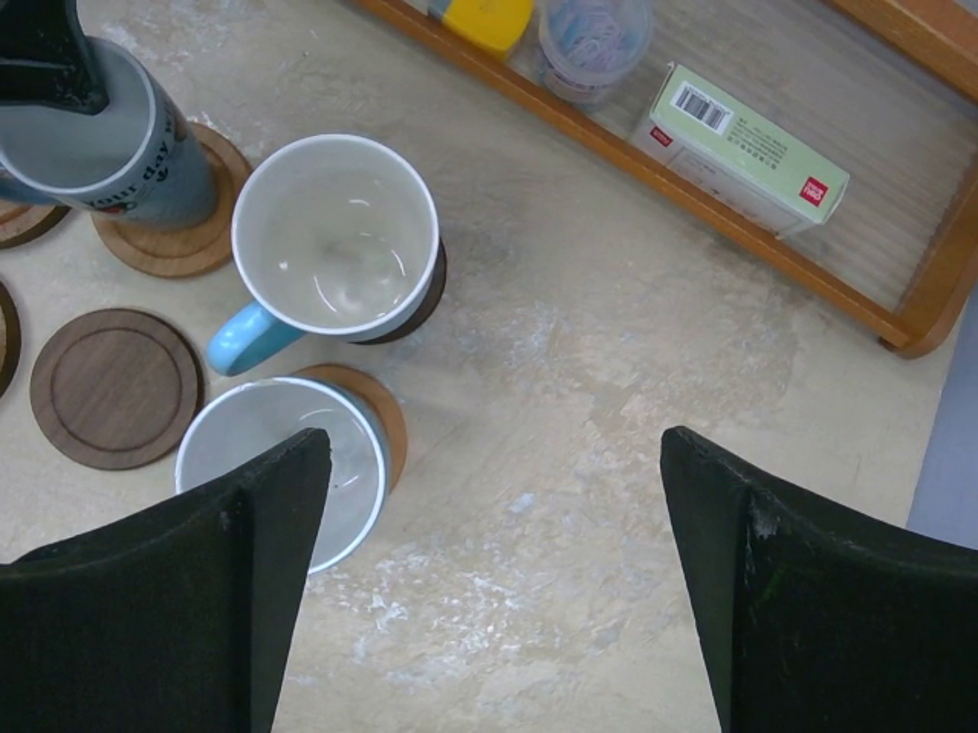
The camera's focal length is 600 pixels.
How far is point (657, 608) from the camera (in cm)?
36.8
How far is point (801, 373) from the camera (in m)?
0.382
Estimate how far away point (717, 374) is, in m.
0.376
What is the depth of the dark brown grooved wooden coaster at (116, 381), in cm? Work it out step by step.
Actual span ≈ 8.9 cm
Edges: (73, 458), (157, 317)
Apparent span = sqrt((157 - 73)^2 + (458 - 317)^2) = 164 px
Depth = focal length * actual span / apparent span = 600 * 8.9 / 164 = 32.6 cm
